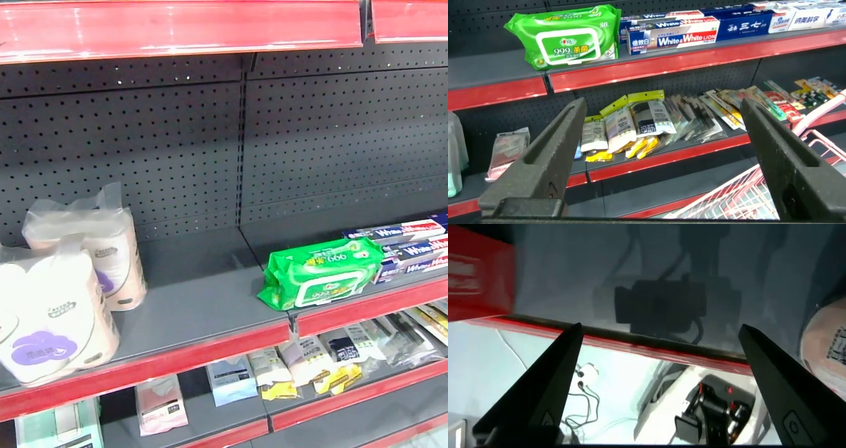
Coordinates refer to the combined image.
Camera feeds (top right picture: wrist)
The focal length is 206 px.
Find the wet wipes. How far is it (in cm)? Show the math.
Position in the image: (563, 34)
Opposite edges: (521, 42), (617, 32)
Size in pixels = sqrt((617 - 521)^2 + (42 - 32)^2) = 97 px
True size ≈ 18.6 cm
Distance = focal length * true size / size in pixels = 206 * 18.6 / 97 = 39.5 cm
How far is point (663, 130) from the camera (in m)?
0.72
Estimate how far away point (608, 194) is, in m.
1.02
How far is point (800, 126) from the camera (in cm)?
45.9
